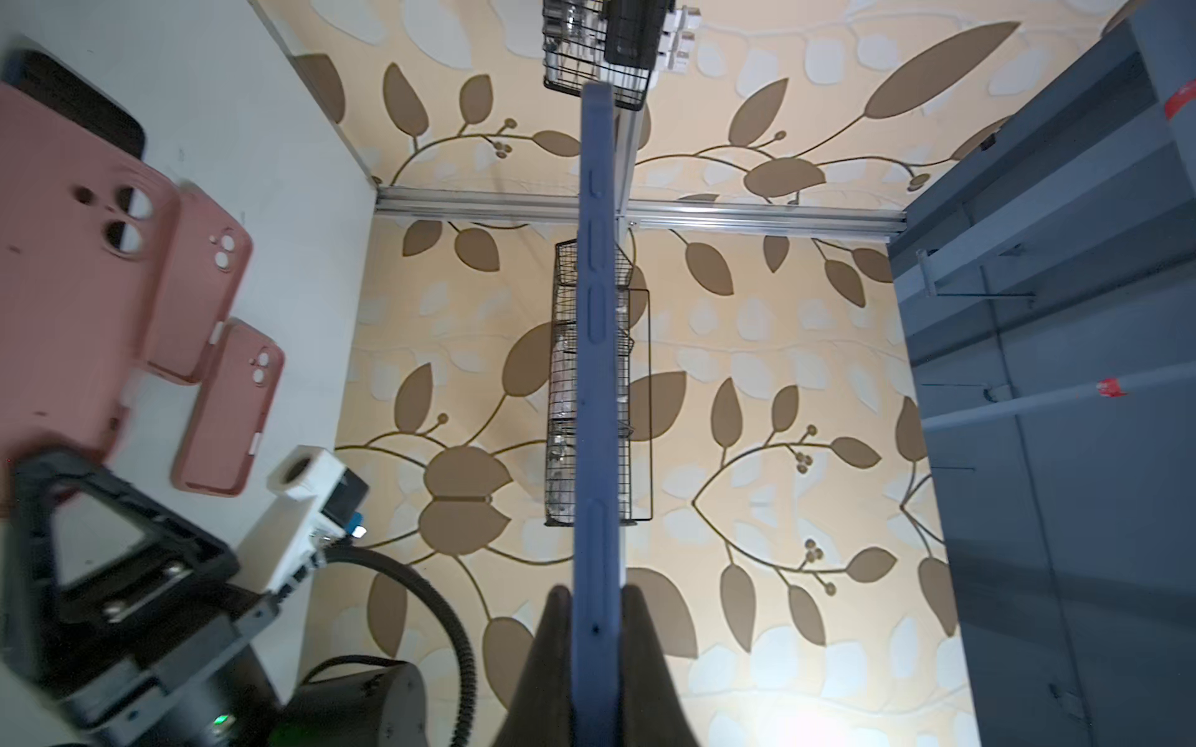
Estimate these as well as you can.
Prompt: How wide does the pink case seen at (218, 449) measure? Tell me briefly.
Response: It measures about 7 centimetres.

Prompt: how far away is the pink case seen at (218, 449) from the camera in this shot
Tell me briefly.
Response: It's roughly 39 centimetres from the lens.

